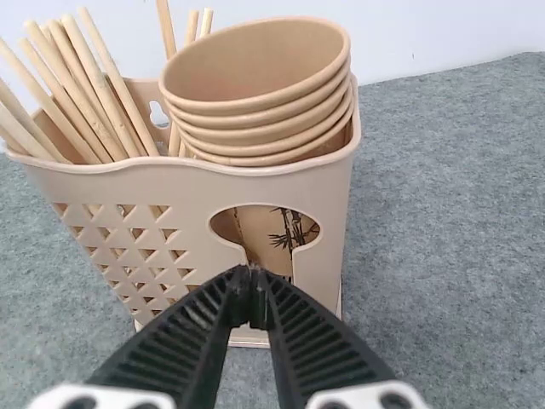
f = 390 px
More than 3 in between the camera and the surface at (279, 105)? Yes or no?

yes

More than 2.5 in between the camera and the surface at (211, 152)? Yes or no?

yes

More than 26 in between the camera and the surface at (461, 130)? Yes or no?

no

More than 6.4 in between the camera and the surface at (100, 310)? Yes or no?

yes

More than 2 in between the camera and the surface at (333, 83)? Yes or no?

yes

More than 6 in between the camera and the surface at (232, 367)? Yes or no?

yes

